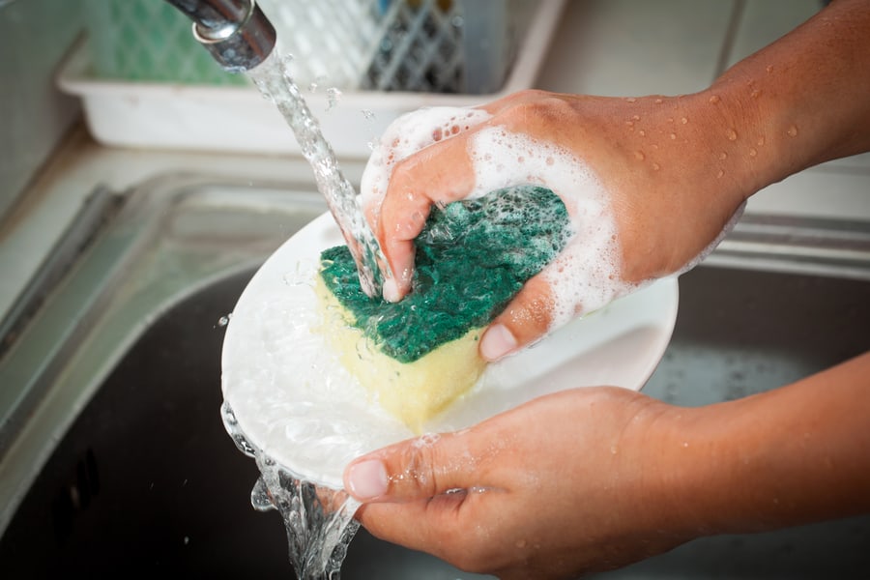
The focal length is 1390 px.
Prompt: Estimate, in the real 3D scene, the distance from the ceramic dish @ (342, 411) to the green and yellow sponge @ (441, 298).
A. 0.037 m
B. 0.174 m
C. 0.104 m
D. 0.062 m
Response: D

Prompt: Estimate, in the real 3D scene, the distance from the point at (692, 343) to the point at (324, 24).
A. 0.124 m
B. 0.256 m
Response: B

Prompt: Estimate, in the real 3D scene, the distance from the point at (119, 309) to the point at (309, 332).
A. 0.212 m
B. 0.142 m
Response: B

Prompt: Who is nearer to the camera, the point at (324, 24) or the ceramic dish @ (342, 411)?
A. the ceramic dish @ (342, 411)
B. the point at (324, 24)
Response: A

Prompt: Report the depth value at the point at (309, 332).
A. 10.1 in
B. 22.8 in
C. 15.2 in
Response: B

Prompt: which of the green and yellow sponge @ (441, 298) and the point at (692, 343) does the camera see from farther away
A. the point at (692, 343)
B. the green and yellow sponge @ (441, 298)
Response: A

